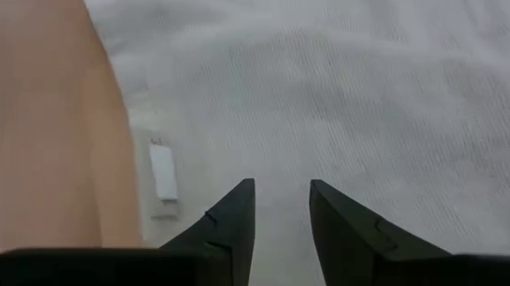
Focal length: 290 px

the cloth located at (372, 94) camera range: 152mm.
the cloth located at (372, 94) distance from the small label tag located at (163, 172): 117mm.
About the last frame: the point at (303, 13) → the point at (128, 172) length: 140mm.
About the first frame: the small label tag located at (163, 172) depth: 147mm.
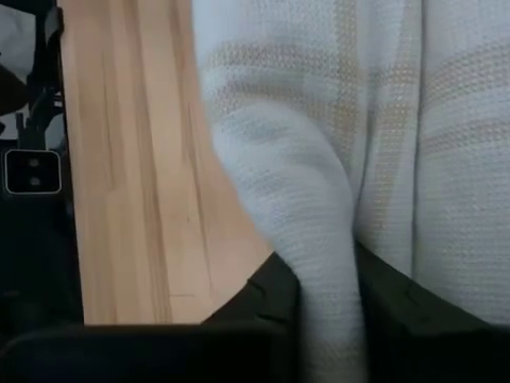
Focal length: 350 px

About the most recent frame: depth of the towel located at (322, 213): 85mm.
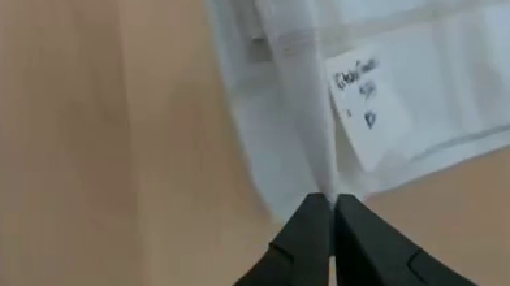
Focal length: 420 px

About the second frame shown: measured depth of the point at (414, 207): 96mm.
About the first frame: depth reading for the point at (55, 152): 154mm.
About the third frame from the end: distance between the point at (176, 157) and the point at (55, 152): 67mm.
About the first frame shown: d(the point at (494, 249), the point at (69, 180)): 204mm.
